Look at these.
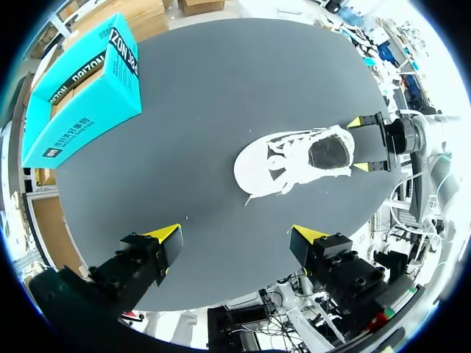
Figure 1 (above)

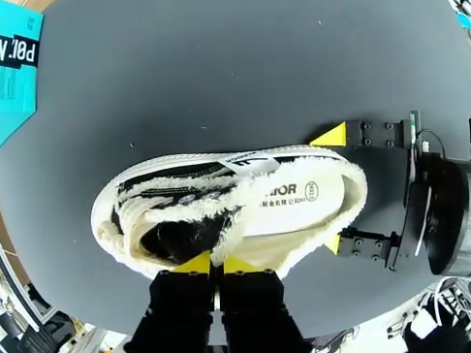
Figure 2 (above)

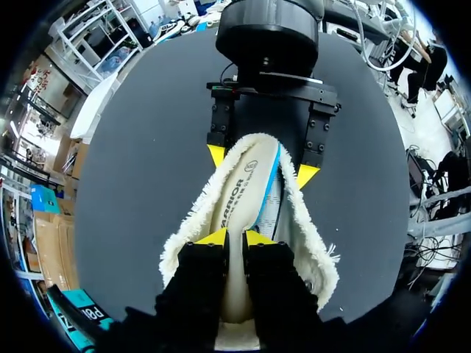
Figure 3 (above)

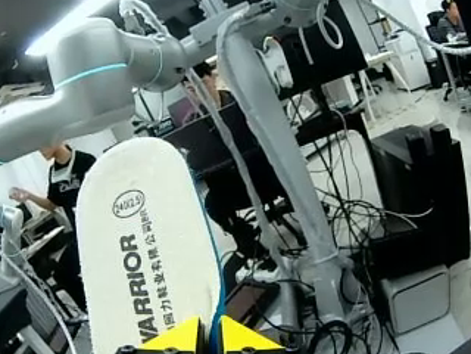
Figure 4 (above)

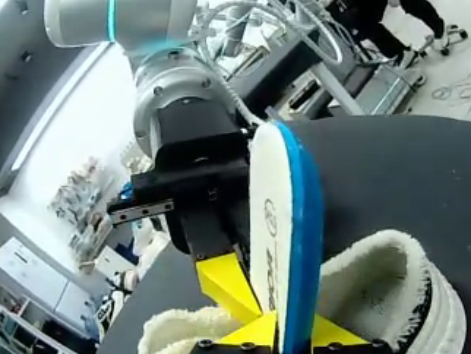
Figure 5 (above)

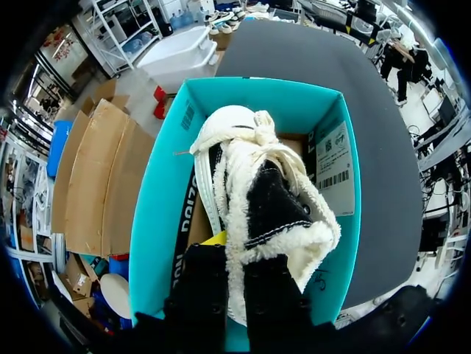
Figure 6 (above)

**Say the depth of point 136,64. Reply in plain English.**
The camera sees point 136,64 at a depth of 1.865 meters.

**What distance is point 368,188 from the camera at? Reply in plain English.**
Point 368,188 appears at a camera distance of 0.248 meters.

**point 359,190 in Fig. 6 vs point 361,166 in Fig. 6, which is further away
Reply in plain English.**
Between point 359,190 in Fig. 6 and point 361,166 in Fig. 6, the object deeper in the scene is point 361,166 in Fig. 6.

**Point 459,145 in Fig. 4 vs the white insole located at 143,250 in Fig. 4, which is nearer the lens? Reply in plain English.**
Out of point 459,145 in Fig. 4 and the white insole located at 143,250 in Fig. 4, closest to the camera is the white insole located at 143,250 in Fig. 4.

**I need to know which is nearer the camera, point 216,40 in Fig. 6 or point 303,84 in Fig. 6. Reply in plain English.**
Of point 216,40 in Fig. 6 and point 303,84 in Fig. 6, the lower depth value goes to point 303,84 in Fig. 6.

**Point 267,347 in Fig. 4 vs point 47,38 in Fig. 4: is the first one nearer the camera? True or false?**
true

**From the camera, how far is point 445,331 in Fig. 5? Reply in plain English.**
The picture puts point 445,331 in Fig. 5 at a depth of 0.080 meters.

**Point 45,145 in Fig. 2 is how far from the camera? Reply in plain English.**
The camera's distance to point 45,145 in Fig. 2 comes out to 0.207 meters.

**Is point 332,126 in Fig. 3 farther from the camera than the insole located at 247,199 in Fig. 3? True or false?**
true

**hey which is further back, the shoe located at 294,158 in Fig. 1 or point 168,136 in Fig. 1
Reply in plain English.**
As for the shoe located at 294,158 in Fig. 1 and point 168,136 in Fig. 1, the farther away is point 168,136 in Fig. 1.

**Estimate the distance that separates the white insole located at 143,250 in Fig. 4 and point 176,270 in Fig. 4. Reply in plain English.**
The distance of the white insole located at 143,250 in Fig. 4 from point 176,270 in Fig. 4 is about 0.019 meters.

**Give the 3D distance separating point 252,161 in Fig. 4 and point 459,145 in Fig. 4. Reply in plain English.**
From point 252,161 in Fig. 4 to point 459,145 in Fig. 4 it is 0.877 meters.

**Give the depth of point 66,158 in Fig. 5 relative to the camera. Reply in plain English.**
Seen from the camera, point 66,158 in Fig. 5 lies at a depth of 4.199 meters.

